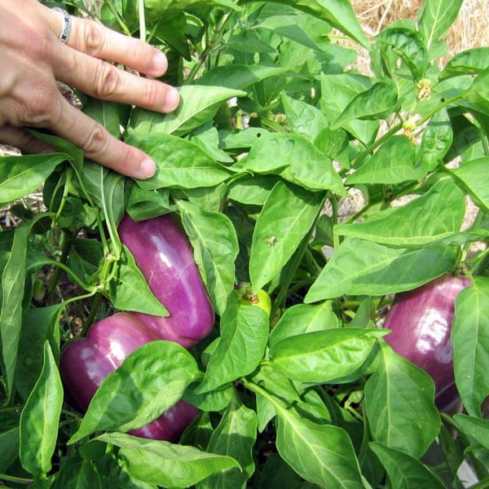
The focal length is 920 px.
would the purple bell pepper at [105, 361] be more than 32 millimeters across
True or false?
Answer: true
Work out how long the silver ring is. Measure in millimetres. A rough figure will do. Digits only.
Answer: 20
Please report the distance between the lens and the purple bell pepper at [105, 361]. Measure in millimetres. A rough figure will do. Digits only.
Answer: 575
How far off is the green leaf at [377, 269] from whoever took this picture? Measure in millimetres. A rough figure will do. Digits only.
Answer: 545
